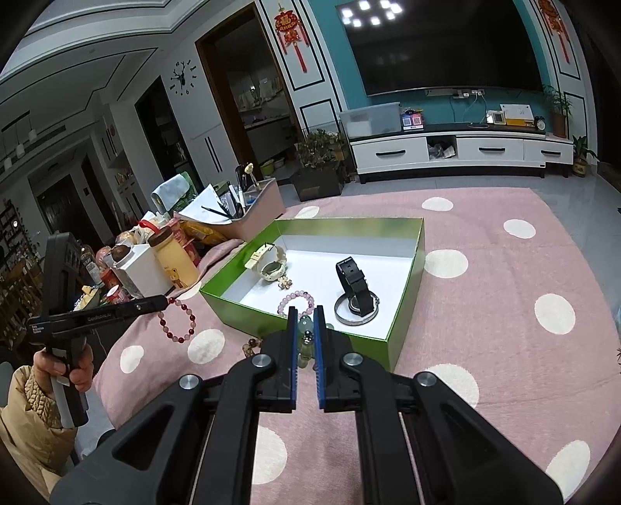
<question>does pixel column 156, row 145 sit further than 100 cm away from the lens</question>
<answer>yes</answer>
